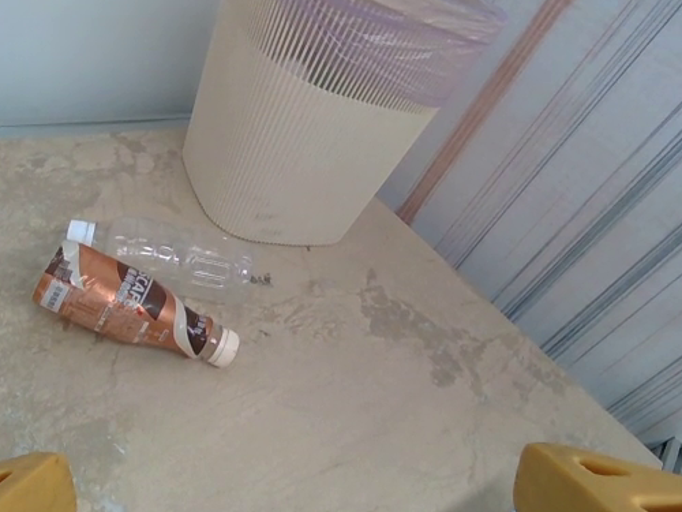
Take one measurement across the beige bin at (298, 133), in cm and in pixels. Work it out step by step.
True span ≈ 23.7 cm
Edges: (205, 70), (422, 127)
Span in the image = sqrt((422 - 205)^2 + (127 - 70)^2) = 224 px
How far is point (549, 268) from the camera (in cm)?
74.0
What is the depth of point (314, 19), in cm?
43.8
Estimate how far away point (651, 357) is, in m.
0.680
